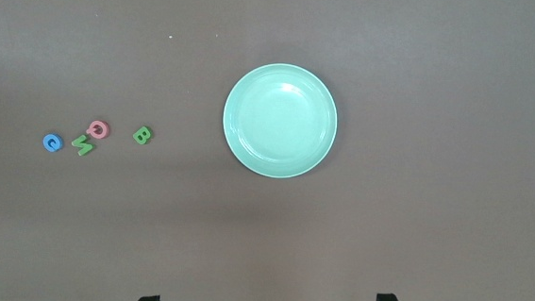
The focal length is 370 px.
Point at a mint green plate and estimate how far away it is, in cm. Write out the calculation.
Pixel: (278, 110)
Endpoints: (223, 121), (336, 121)
Span in pixels = 336 − 223 = 113 px
Actual span ≈ 19.8 cm
Distance = focal length × actual span / span in pixels = 370 × 19.8 / 113 = 64.8 cm
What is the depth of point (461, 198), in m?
0.679
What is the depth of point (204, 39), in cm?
63.6
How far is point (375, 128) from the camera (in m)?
0.658
